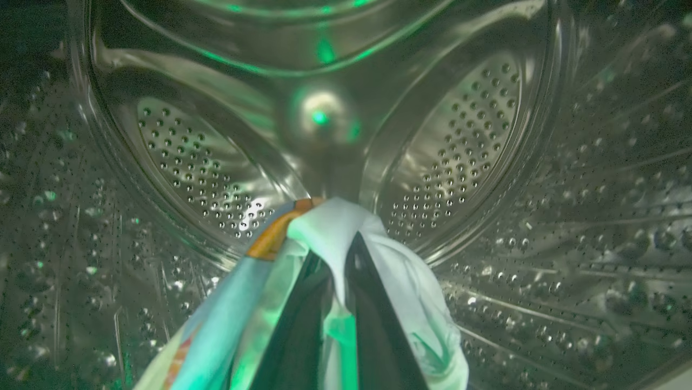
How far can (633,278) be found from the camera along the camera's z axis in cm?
21.7

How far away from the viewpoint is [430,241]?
337 mm
